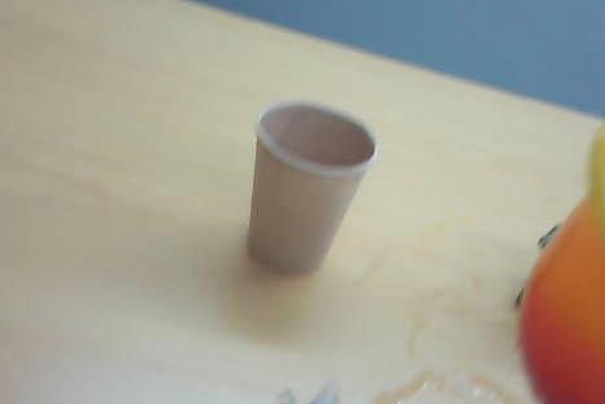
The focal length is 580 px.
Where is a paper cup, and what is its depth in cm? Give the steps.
Pixel: (314, 149)
Opposite edges: (256, 259), (331, 109)
Apparent size = sqrt((331 - 256)**2 + (259 - 109)**2) = 168 px
Real size ~ 10.8 cm
Depth = focal length * real size / apparent size = 580 * 10.8 / 168 = 37.3 cm
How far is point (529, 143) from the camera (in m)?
0.636
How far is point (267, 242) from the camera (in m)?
0.362
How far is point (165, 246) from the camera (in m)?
0.369
